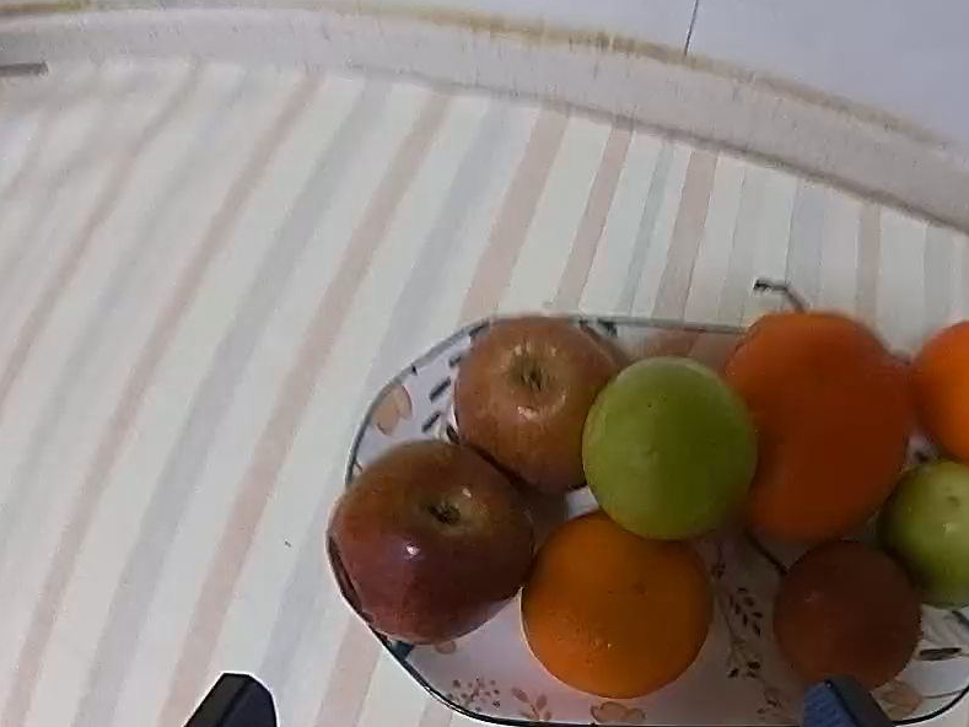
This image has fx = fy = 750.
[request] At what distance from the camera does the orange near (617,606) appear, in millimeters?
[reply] 232
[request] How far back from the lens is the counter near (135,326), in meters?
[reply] 0.325
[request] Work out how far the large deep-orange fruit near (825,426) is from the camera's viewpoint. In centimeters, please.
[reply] 23.3
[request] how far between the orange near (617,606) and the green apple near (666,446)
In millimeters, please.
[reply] 56
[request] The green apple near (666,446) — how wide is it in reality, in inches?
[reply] 2.1
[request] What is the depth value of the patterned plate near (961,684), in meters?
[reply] 0.256
